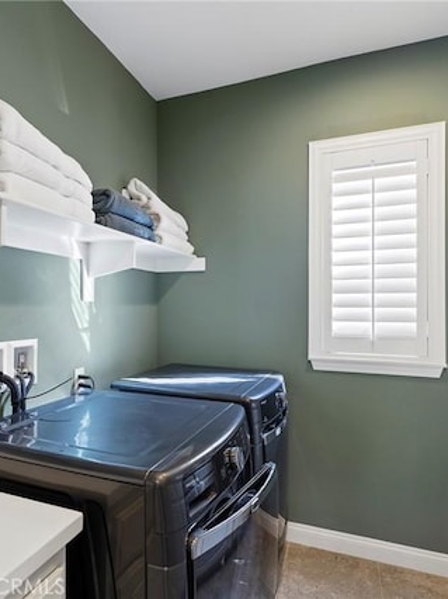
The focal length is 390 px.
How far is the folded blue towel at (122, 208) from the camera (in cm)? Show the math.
Opposite edges: (92, 199), (150, 214)
Physical size ≈ 22.4 cm
Size in the image = sqrt((150 - 92)^2 + (214 - 199)^2) = 60 px
Depth = focal length * physical size / size in the image = 390 * 22.4 / 60 = 145.6 cm
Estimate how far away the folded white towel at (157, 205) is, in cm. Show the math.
Opposite edges: (128, 182), (188, 230)
Physical size ≈ 36.6 cm
Size in the image = sqrt((188 - 128)^2 + (230 - 182)^2) = 77 px
Depth = focal length * physical size / size in the image = 390 * 36.6 / 77 = 185.4 cm
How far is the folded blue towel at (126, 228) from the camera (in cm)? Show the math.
Opposite edges: (96, 216), (155, 236)
Physical size ≈ 24.1 cm
Size in the image = sqrt((155 - 96)^2 + (236 - 216)^2) = 62 px
Depth = focal length * physical size / size in the image = 390 * 24.1 / 62 = 151.6 cm
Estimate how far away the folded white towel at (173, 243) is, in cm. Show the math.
Opposite edges: (156, 236), (194, 249)
Physical size ≈ 20.4 cm
Size in the image = sqrt((194 - 156)^2 + (249 - 236)^2) = 40 px
Depth = focal length * physical size / size in the image = 390 * 20.4 / 40 = 198.9 cm
